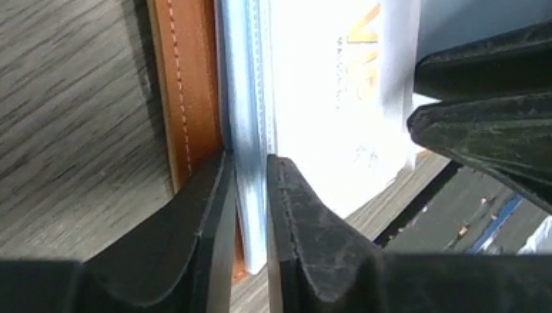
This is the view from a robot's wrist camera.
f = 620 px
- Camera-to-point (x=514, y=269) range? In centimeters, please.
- 3.6 cm
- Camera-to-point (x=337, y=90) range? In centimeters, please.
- 15.5 cm
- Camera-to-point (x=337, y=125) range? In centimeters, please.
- 16.1 cm
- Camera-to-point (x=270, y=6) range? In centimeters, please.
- 12.5 cm
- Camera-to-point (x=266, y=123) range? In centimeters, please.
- 14.1 cm
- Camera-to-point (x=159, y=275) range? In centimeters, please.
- 7.7 cm
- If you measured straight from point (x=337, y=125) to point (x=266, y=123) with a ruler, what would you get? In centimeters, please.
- 2.7 cm
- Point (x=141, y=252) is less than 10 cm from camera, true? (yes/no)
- yes
